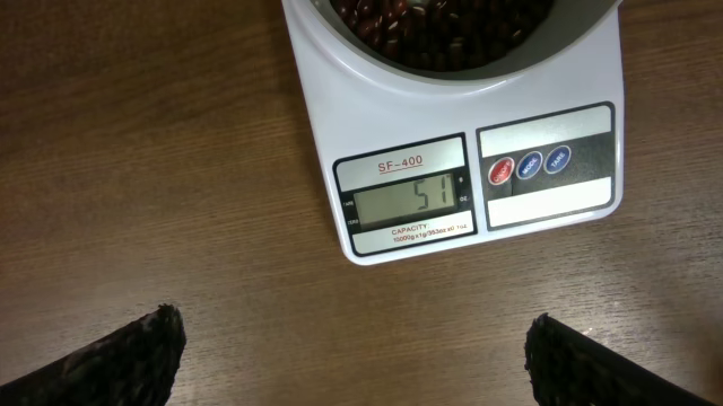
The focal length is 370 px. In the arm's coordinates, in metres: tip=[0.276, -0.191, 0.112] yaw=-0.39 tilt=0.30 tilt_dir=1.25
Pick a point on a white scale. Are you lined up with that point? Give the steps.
White scale: at (478, 164)
Going straight down, the gripper lands at: (364, 237)
Error right in the image ≈ 0.057 m
Error up in the image ≈ 0.040 m
Image right, in the arm's axes = (cos(yaw), sin(yaw)) = (cos(-0.39), sin(-0.39)) = (0.925, -0.380)
Image up, in the arm's axes = (-sin(yaw), cos(yaw)) = (0.380, 0.925)
Move = error right * image right + error up * image up = 0.057 * (0.925, -0.380) + 0.040 * (0.380, 0.925) = (0.068, 0.015) m
Target = tip + move = (0.276, -0.191) + (0.068, 0.015) = (0.344, -0.176) m
Distance to move = sqrt(0.068^2 + 0.015^2) = 0.070 m
Lined up (within 0.02 m)? 0.070 >= 0.02, so no
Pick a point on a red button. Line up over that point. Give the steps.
Red button: at (503, 168)
Going straight down, the gripper lands at: (364, 237)
Error right in the image ≈ 0.070 m
Error up in the image ≈ 0.037 m
Image right, in the arm's axes = (cos(yaw), sin(yaw)) = (cos(-0.39), sin(-0.39)) = (0.925, -0.380)
Image up, in the arm's axes = (-sin(yaw), cos(yaw)) = (0.380, 0.925)
Move = error right * image right + error up * image up = 0.070 * (0.925, -0.380) + 0.037 * (0.380, 0.925) = (0.079, 0.008) m
Target = tip + move = (0.276, -0.191) + (0.079, 0.008) = (0.355, -0.183) m
Distance to move = sqrt(0.079^2 + 0.008^2) = 0.079 m
Already lined up (within 0.02 m)? 0.079 >= 0.02, so no
